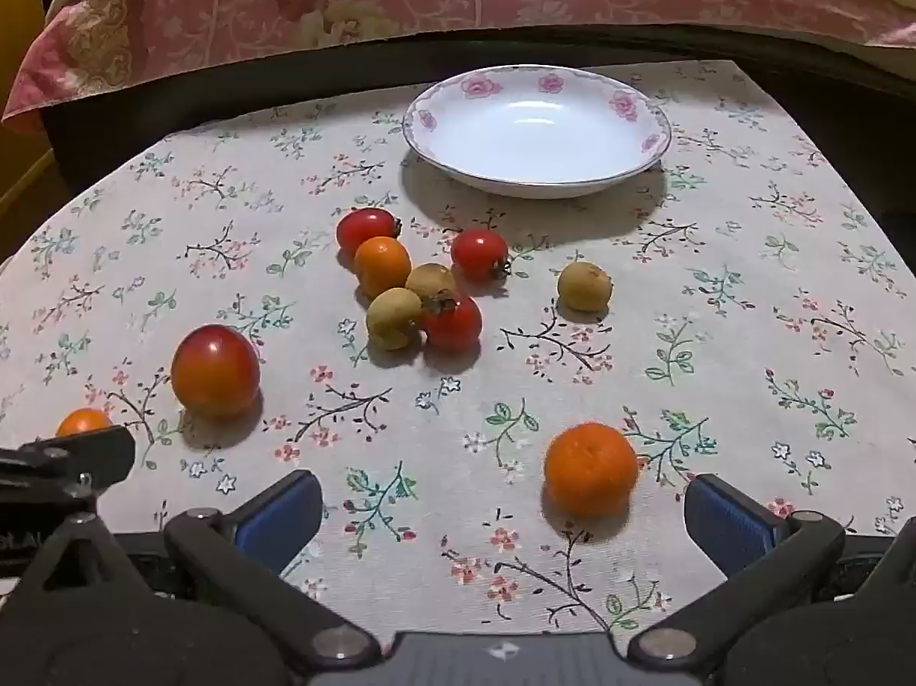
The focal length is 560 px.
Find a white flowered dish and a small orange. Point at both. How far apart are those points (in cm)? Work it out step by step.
White flowered dish: pixel (517, 131), depth ≈ 39.3 cm
Small orange: pixel (591, 468), depth ≈ 19.7 cm
Difference in the image plane ≈ 20.7 cm
Depth difference = 39.3 − 19.7 = 19.6 cm
Total distance = √(difference in the image plane² + depth difference²) = √(20.7² + 19.6²) = 28.5 cm
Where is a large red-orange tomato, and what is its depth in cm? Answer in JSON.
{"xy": [213, 371], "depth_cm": 21.7}
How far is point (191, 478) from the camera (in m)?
0.215
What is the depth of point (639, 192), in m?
0.353
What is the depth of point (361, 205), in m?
0.344
